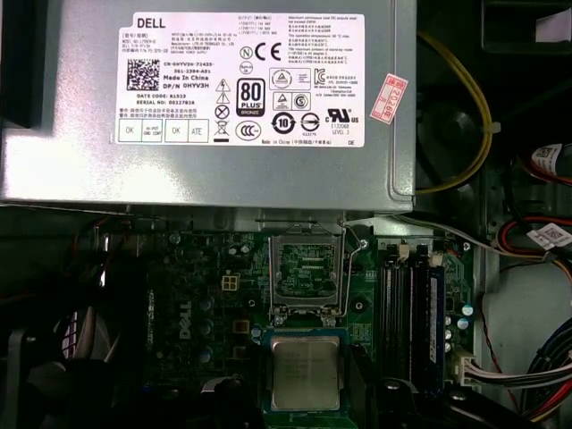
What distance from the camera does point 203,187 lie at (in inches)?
4.30

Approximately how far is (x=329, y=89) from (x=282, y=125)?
0.060 ft

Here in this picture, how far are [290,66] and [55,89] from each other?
0.243 feet

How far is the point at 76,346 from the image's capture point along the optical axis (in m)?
0.161

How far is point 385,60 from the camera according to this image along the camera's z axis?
0.110 metres

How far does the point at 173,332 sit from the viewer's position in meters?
0.248

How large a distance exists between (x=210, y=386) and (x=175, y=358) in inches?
6.14

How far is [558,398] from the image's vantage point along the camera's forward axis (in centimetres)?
19.3

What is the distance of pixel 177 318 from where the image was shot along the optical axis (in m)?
0.249

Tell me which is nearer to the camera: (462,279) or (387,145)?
(387,145)

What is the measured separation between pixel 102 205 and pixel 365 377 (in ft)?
0.346

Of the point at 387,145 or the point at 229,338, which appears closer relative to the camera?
the point at 387,145

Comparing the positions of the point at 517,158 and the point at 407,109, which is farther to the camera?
the point at 517,158

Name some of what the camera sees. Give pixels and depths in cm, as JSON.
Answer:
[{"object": "grey power supply box", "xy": [206, 107], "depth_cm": 11.0}, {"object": "cpu", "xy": [306, 370], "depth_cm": 15.3}, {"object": "open socket", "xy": [306, 271], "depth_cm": 24.9}]

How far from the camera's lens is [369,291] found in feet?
0.817

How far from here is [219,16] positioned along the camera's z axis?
11.0 centimetres

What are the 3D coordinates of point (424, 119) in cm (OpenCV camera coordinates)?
(10.3, -7.4, 26.2)

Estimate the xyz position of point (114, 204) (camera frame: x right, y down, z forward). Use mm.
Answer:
(-54, -5, 111)
